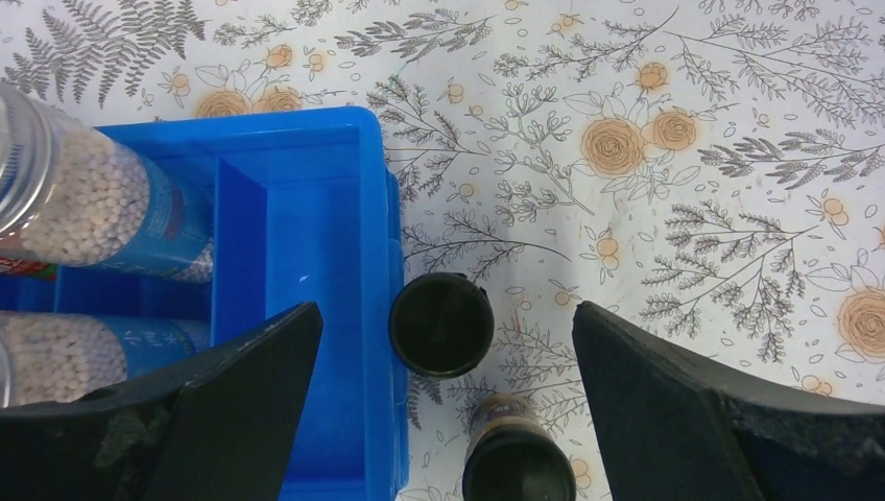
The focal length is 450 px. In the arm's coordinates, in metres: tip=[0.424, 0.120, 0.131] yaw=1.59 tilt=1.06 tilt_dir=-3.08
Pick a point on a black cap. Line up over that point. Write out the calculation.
Black cap: pixel (440, 326)
Where the gripper would land: (449, 314)
Offset right in the picture ~ -0.004 m
Offset up in the picture ~ -0.005 m
Picture right, in the arm's axes = (cos(yaw), sin(yaw)) = (cos(1.59), sin(1.59)) = (-0.019, 1.000)
Picture up, in the arm's axes = (-sin(yaw), cos(yaw)) = (-1.000, -0.019)
Move = offset right * picture right + offset up * picture up = -0.004 * (-0.019, 1.000) + (-0.005) * (-1.000, -0.019) = (0.005, -0.004) m
New position = tip + move = (0.424, 0.120) + (0.005, -0.004) = (0.429, 0.116) m
Length of the move = sqrt(0.005**2 + (-0.004)**2) = 0.006 m
Already lined up (within 0.02 m)? 0.006 < 0.02, so yes
